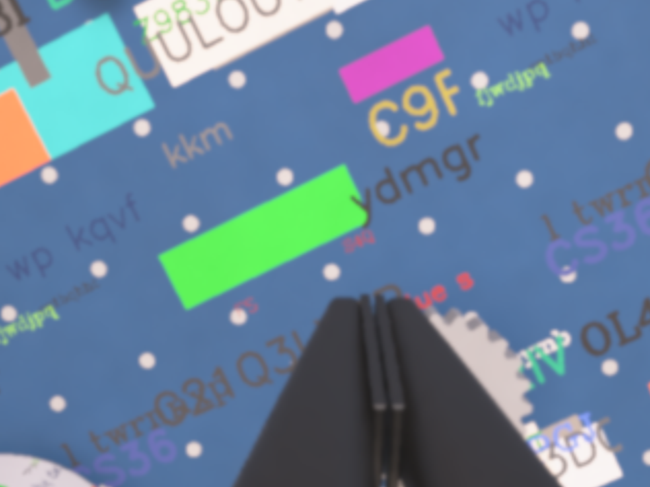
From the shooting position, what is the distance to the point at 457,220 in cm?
23.2

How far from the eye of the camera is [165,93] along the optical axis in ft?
0.755

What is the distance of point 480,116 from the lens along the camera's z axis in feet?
0.752

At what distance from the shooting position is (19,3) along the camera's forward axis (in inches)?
9.00

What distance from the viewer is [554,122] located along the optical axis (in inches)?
9.02

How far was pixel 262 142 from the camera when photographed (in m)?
0.231

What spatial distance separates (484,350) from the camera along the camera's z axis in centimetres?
22.2

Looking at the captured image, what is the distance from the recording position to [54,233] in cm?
23.4

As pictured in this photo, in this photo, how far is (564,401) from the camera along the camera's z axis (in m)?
0.236

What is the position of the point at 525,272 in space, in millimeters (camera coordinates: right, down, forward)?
(59, 9, 233)
